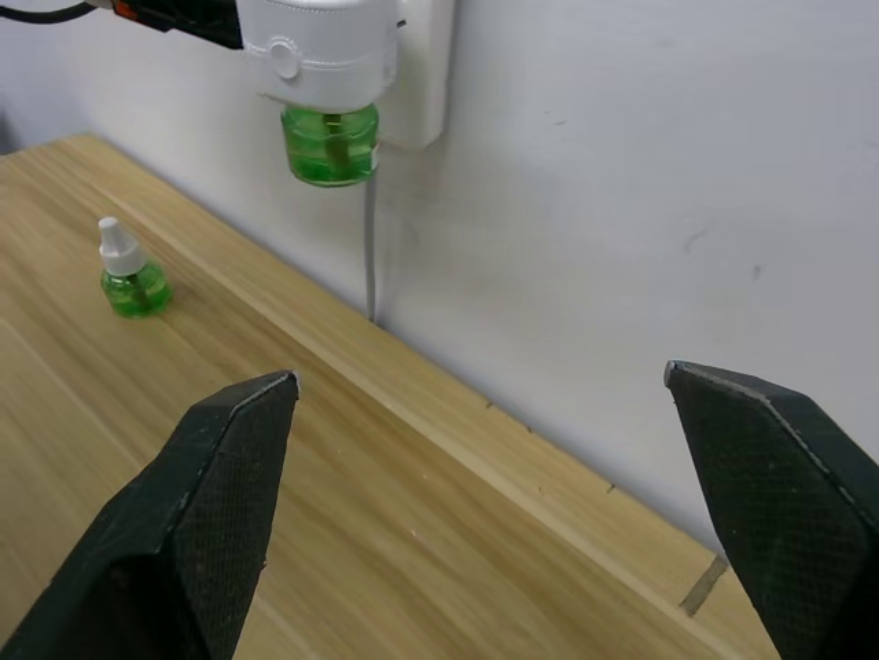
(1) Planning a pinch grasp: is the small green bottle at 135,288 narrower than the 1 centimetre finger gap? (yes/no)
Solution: No
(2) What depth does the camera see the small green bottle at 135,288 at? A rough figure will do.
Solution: ~42 centimetres
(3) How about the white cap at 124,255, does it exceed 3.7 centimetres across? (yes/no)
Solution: No
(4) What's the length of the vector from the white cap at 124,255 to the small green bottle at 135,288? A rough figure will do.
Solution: ~3 centimetres
